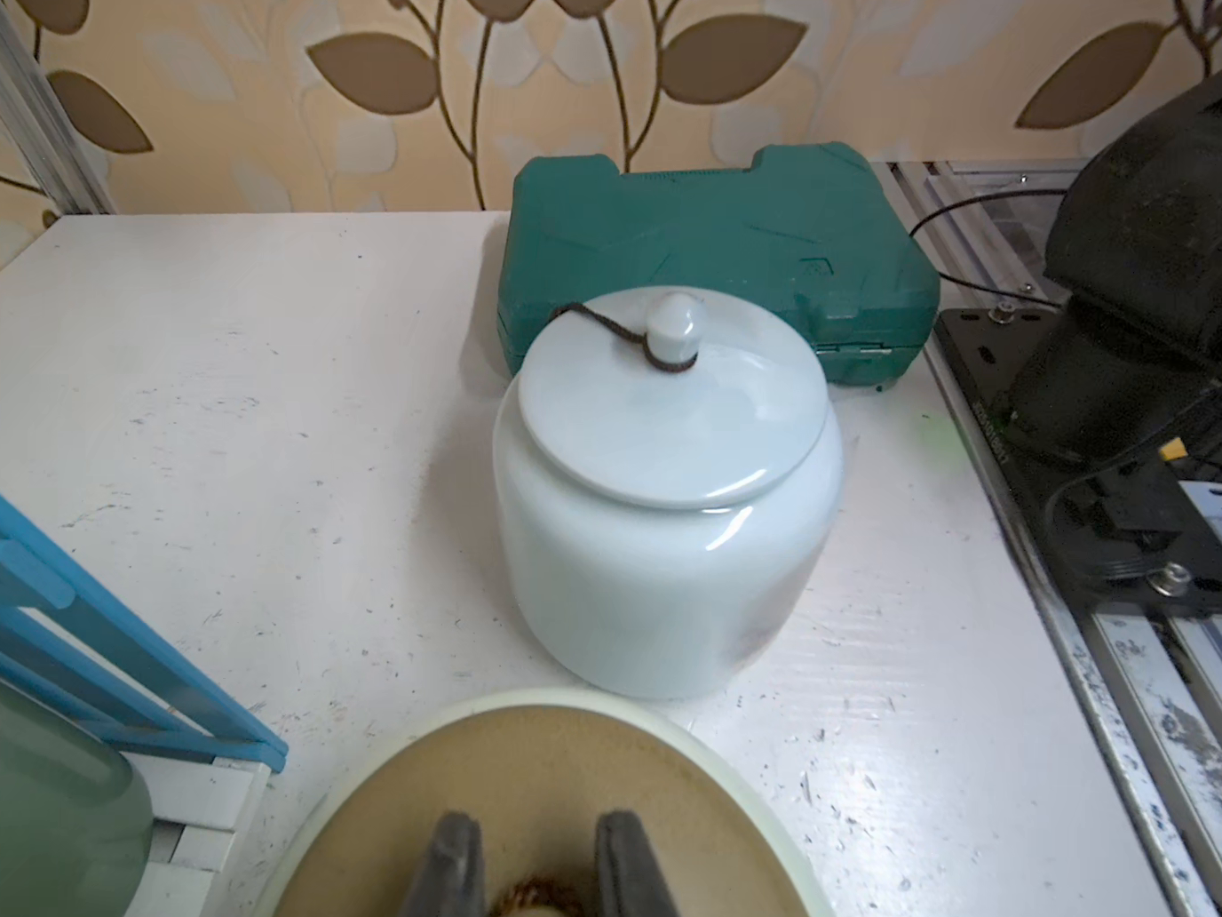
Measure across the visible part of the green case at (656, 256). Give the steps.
Real size ≈ 23.8 cm
Edges: (505, 252), (932, 266)
Apparent size = √((932 − 505)² + (266 − 252)²) = 427 px
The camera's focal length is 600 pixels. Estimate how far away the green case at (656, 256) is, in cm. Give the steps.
Distance = focal length × real size / apparent size = 600 × 23.8 / 427 = 33.4 cm
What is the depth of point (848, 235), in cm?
34.6
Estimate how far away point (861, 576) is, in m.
0.275
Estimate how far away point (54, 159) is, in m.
0.562
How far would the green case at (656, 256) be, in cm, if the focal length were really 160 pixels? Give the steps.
Distance = focal length × real size / apparent size = 160 × 23.8 / 427 = 8.9 cm
